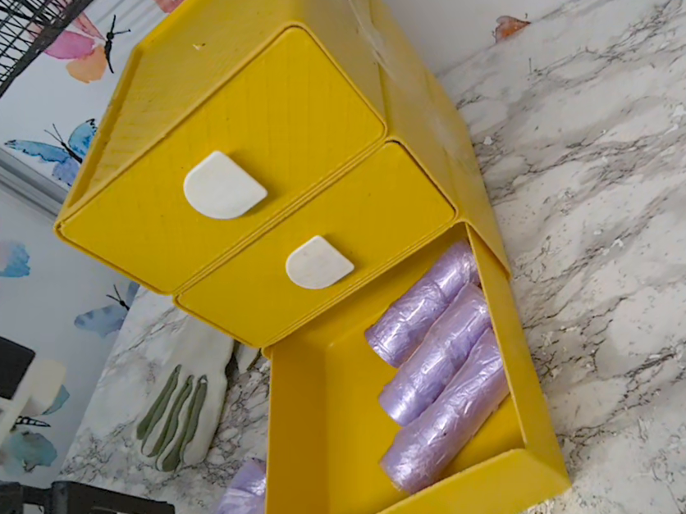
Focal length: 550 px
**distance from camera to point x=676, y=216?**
Roughly 32.9 cm from the viewpoint.

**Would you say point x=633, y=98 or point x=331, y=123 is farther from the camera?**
Point x=633, y=98 lies farther out.

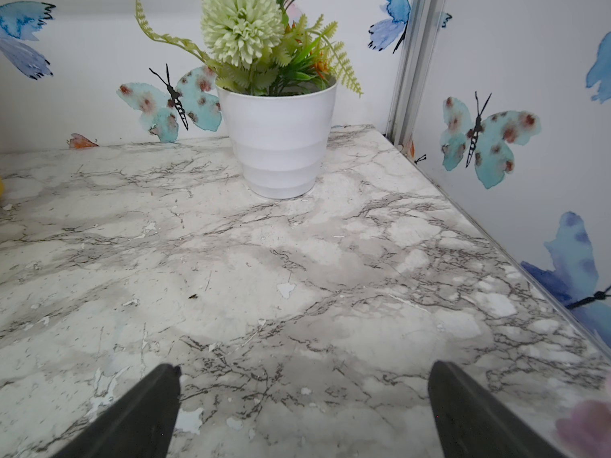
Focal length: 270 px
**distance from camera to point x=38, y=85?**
Roughly 35.8 cm from the viewpoint.

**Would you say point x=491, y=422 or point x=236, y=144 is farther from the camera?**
Point x=236, y=144 lies farther out.

